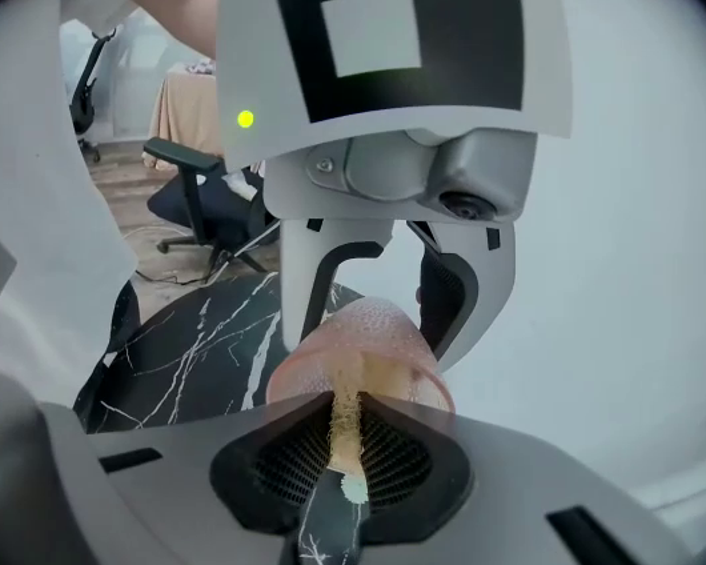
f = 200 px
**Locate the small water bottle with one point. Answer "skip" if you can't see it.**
skip

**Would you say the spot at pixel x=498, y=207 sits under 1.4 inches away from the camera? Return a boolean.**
false

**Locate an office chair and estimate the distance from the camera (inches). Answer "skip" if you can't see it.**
x=191, y=195, 20.1 inches

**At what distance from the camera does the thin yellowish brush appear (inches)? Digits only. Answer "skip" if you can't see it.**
3.0

